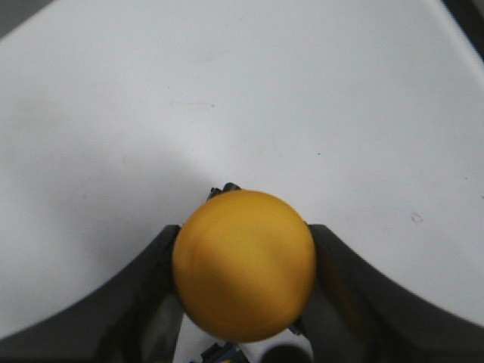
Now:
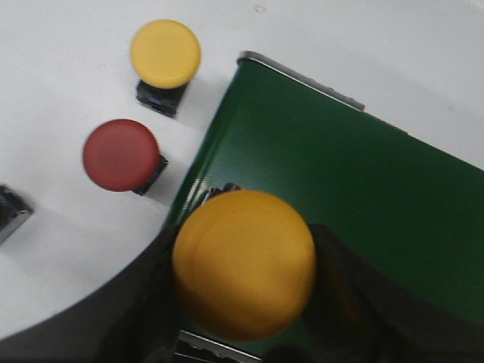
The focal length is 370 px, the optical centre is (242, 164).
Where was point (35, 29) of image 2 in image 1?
[168, 162]
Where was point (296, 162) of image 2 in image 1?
out of view
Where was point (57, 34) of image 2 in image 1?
[191, 178]
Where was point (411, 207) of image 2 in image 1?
out of view
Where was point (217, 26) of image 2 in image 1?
[369, 226]
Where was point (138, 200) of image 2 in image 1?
out of view
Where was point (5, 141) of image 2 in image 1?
[72, 299]
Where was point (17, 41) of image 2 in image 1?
[140, 171]
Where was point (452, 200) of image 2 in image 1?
out of view
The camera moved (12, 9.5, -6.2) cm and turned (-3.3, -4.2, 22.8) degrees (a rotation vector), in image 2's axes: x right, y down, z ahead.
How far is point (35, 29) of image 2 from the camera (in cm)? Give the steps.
Same point in image 1: (168, 162)
Lens distortion: small
With the camera's turn undone = (168, 162) rotated by (3.3, 4.2, -22.8) degrees = (196, 165)
Disparity in x = 196 - 35 = 161 px
Pixels from centre = 196 - 242 = -46 px
Depth = (focal length · move right - pixels from centre · move ahead) / disparity = (370 · 12 - (-46) · (-6.2)) / 161 = (4440 - 285.2) / 161 = 4154.8 / 161 = 25.8 cm
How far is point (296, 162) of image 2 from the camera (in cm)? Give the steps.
Same point in image 1: out of view, so can't triangulate
Depth by eye ≈ 21.4 cm
